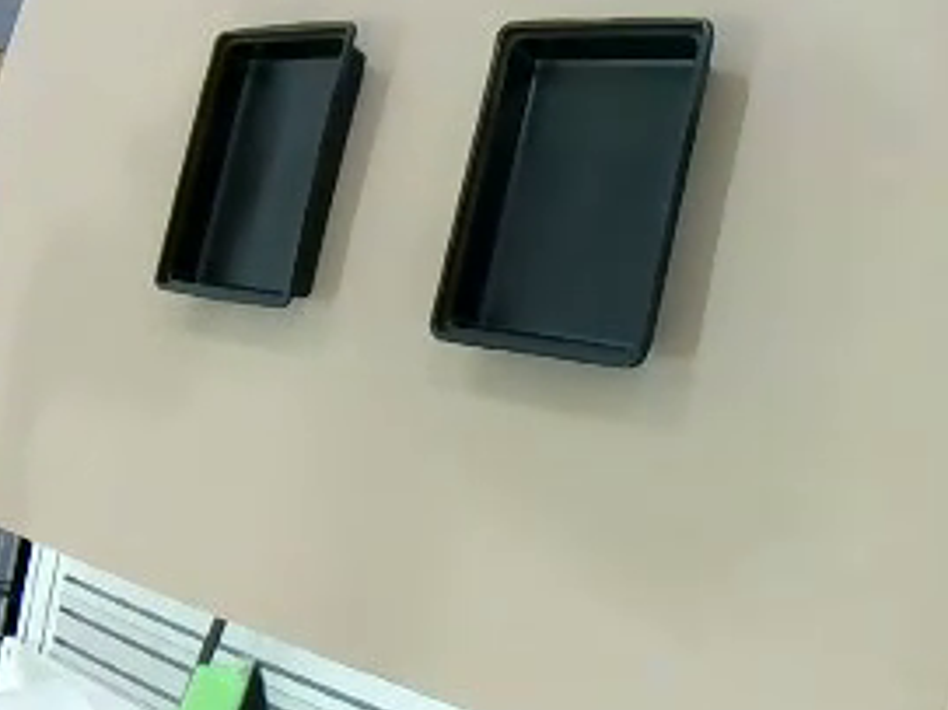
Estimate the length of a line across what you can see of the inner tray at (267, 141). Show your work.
Physical size ~ 18.9 cm
Edges: (230, 297), (294, 25)
Size in the image = sqrt((294 - 230)**2 + (297 - 25)**2) = 279 px
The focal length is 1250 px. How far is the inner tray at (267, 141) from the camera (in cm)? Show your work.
Distance = focal length * physical size / size in the image = 1250 * 18.9 / 279 = 84.7 cm
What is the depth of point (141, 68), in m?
0.938
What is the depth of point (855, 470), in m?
0.589
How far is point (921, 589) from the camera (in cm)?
56.1
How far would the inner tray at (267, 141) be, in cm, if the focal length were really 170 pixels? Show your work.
Distance = focal length * physical size / size in the image = 170 * 18.9 / 279 = 11.5 cm
